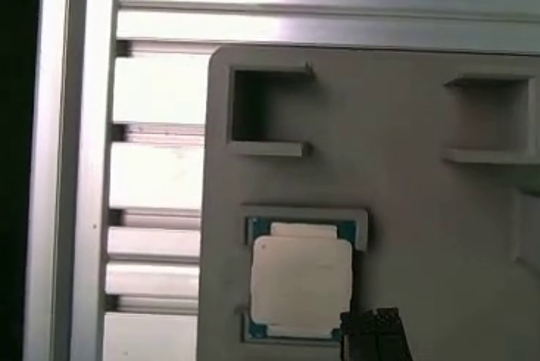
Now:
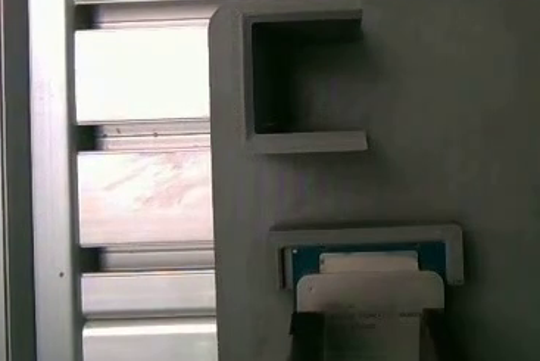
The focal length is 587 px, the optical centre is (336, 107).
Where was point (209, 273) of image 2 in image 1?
[196, 233]
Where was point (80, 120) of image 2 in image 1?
[114, 120]
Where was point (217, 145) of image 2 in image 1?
[208, 145]
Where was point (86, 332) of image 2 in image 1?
[108, 267]
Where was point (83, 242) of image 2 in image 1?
[111, 205]
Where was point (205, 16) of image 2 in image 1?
[207, 54]
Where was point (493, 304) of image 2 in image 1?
[390, 267]
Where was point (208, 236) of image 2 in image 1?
[197, 207]
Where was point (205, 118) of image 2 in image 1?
[202, 125]
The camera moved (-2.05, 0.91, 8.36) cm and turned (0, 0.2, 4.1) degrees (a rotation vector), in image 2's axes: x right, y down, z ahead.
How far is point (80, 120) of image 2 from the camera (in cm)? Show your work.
In image 1: (114, 120)
Lens distortion: small
Without the rotation = (114, 120) rotated by (0, -0.2, -4.1) degrees = (113, 136)
Shift in x = 113 - 80 = 33 px
Pixels from centre = 113 - 336 = -223 px
Depth = (focal length * move right - pixels from centre * move ahead) / shift = (587 * (-2.05) - (-223) * 8.36) / 33 = (-1203.35 - (-1864.28)) / 33 = 660.93 / 33 = 20.0 cm
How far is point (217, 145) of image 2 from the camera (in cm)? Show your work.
In image 1: (208, 145)
Lens distortion: small
Without the rotation = (208, 145) rotated by (0, -0.2, -4.1) degrees = (209, 154)
Shift in y = 154 - 145 = 9 px, too small to triangulate
Depth by eye ≈ 18.5 cm
